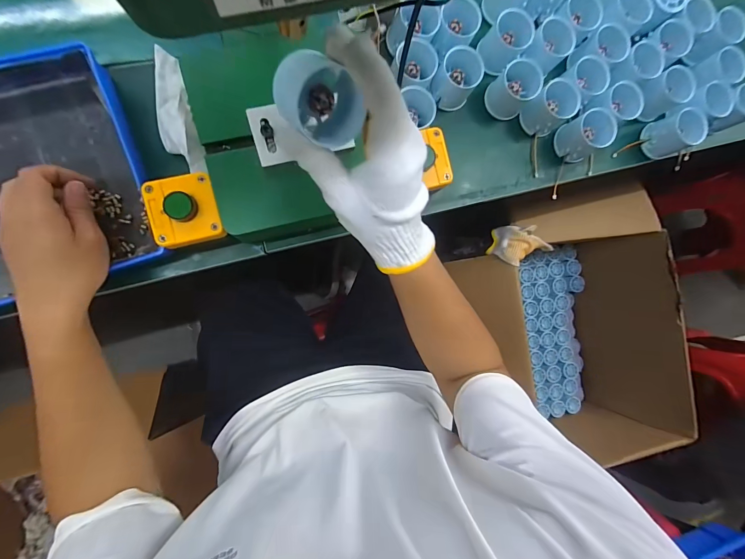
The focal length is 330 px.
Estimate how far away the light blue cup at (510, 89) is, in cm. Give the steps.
Endpoints: (537, 65), (489, 114)
Real span ≈ 9.0 cm
Apparent span = √((537 - 489)² + (114 - 65)²) = 69 px
Distance from the camera = focal length × real span / apparent span = 330 × 9.0 / 69 = 43.0 cm
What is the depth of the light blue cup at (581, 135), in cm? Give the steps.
Endpoints: (554, 151), (616, 118)
Real span ≈ 9.4 cm
Apparent span = √((616 - 554)² + (151 - 118)²) = 70 px
Distance from the camera = focal length × real span / apparent span = 330 × 9.4 / 70 = 44.3 cm
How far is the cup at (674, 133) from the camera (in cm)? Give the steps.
Endpoints: (640, 148), (706, 117)
Real span ≈ 10.5 cm
Apparent span = √((706 - 640)² + (148 - 117)²) = 73 px
Distance from the camera = focal length × real span / apparent span = 330 × 10.5 / 73 = 47.5 cm
